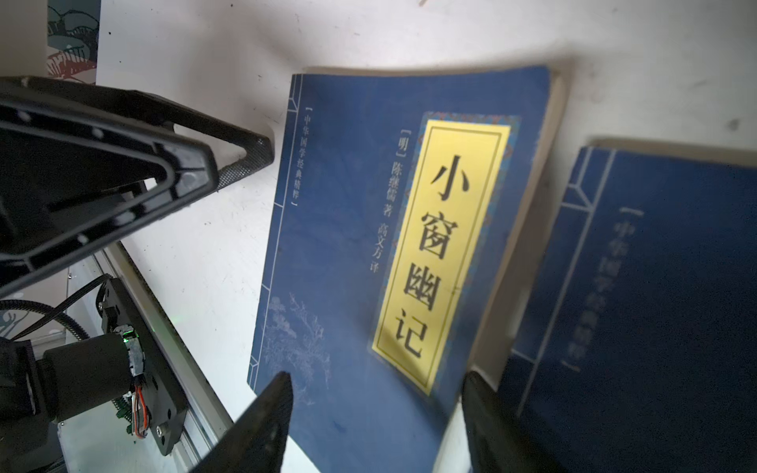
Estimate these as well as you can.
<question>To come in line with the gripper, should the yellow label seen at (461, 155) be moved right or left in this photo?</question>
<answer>left</answer>
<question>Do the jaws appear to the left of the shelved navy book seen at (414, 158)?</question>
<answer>yes</answer>
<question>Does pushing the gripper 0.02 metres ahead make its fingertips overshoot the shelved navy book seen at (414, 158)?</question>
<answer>no</answer>
